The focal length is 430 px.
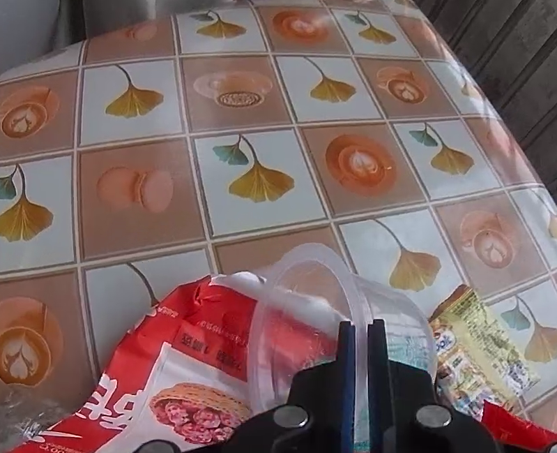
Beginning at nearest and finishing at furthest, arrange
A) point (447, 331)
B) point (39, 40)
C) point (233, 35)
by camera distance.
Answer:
point (447, 331) < point (233, 35) < point (39, 40)

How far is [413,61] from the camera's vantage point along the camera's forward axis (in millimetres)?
470

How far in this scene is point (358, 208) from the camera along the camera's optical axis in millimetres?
343

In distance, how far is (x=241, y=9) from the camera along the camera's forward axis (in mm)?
450

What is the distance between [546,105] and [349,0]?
79.8 cm

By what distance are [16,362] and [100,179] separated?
0.482ft

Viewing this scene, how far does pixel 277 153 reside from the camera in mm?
354

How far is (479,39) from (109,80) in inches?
47.09

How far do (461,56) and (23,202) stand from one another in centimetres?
134.9

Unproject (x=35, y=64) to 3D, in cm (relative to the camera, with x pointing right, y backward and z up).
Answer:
(-24.5, -35.0, 15.4)

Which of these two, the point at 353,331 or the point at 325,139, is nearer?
the point at 353,331

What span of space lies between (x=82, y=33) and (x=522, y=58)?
3.687 feet

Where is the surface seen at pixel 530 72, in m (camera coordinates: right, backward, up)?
(0.683, -0.983, 0.439)

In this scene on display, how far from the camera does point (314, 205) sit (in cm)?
33.6

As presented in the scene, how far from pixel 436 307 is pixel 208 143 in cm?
22.4

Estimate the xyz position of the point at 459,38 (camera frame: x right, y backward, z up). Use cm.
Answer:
(57.3, -122.6, 63.2)

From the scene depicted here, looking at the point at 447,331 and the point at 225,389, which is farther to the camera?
the point at 447,331

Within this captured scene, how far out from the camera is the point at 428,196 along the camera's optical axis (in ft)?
1.20

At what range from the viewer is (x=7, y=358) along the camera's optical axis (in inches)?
8.97

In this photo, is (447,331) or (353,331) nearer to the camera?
(353,331)

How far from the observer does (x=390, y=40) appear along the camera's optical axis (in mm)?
481

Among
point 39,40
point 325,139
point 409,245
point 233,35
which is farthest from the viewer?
point 39,40

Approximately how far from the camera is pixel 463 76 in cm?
47.7
